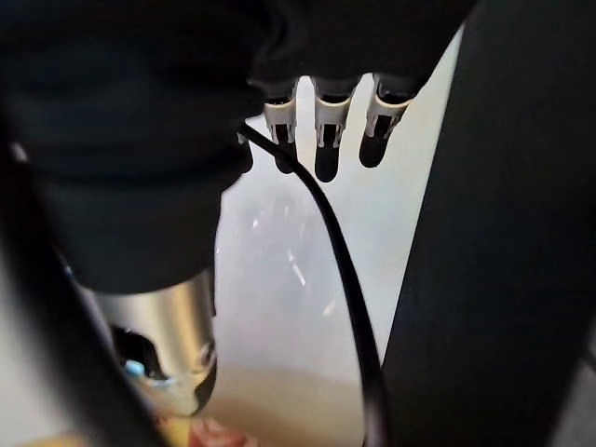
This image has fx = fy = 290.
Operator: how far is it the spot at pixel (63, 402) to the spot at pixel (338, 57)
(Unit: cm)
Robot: 9.7 centimetres
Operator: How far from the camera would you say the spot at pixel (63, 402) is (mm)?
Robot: 61 millimetres
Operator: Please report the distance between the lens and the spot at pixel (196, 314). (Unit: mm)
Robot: 81 millimetres
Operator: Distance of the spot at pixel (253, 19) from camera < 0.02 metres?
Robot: no
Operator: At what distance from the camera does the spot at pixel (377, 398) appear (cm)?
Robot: 6.7 centimetres
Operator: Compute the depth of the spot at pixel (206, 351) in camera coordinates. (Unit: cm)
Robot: 8.8 centimetres
